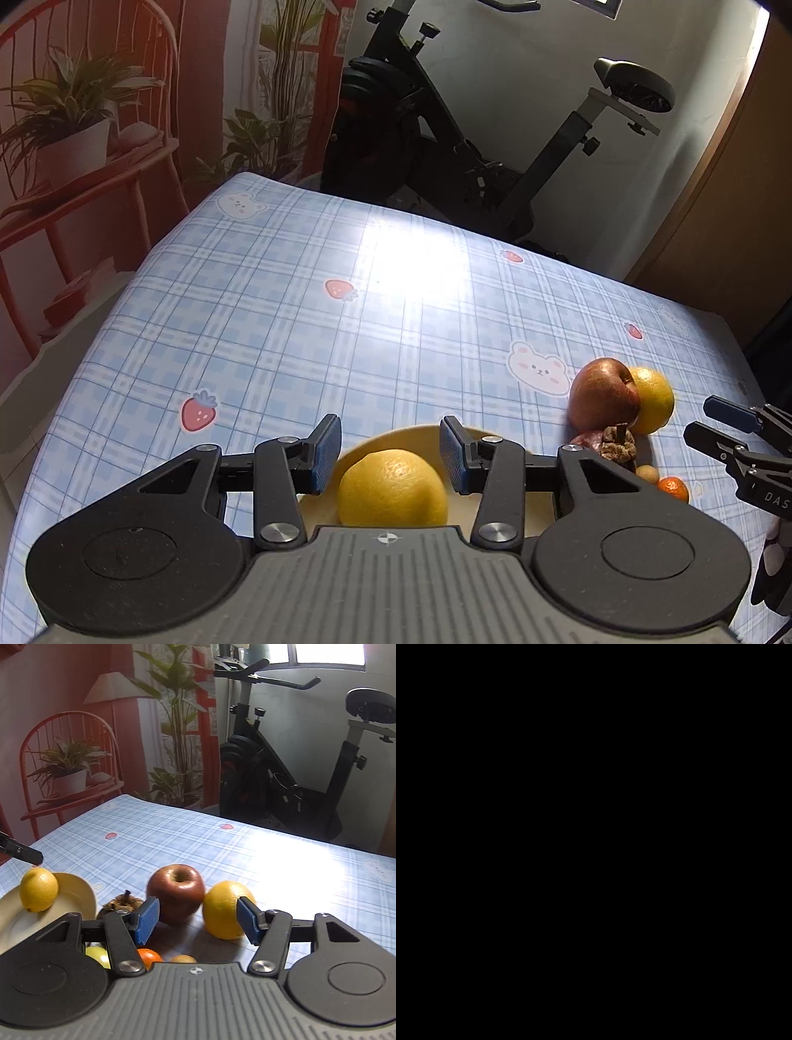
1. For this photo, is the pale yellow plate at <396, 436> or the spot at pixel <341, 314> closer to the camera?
the pale yellow plate at <396, 436>
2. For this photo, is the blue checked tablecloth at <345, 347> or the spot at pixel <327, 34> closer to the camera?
the blue checked tablecloth at <345, 347>
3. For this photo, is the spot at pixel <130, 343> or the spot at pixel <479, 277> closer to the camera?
the spot at pixel <130, 343>
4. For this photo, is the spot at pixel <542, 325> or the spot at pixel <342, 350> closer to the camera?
the spot at pixel <342, 350>
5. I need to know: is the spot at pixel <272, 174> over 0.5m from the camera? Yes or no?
yes
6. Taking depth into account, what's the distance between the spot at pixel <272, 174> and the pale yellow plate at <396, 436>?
0.815m
